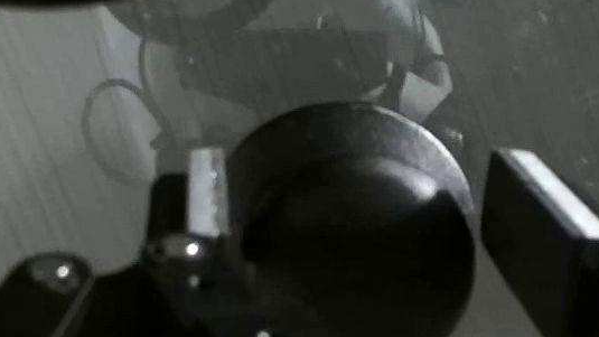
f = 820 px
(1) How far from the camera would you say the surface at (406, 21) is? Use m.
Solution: 0.210 metres
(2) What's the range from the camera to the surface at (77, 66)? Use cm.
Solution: 20.6 centimetres
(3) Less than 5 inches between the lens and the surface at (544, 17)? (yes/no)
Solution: No
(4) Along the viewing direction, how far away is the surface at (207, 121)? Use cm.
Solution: 21.1 centimetres
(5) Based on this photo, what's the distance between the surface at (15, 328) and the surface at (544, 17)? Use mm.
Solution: 158 millimetres
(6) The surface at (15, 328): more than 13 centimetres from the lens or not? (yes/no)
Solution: No
